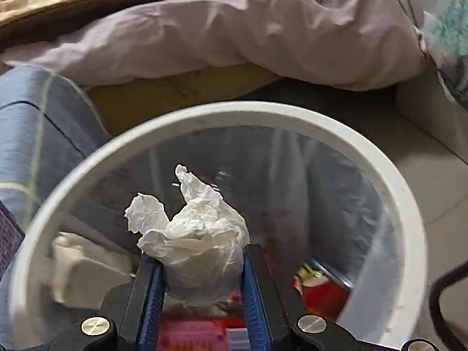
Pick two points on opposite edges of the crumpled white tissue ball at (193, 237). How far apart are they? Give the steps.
Actual size ≈ 3.0 cm
Edges: (160, 262), (233, 208)
Size in the image = √((233 − 160)² + (262 − 208)²) = 91 px
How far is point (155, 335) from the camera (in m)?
0.09
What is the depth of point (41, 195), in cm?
30.7
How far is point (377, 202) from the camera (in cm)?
19.8
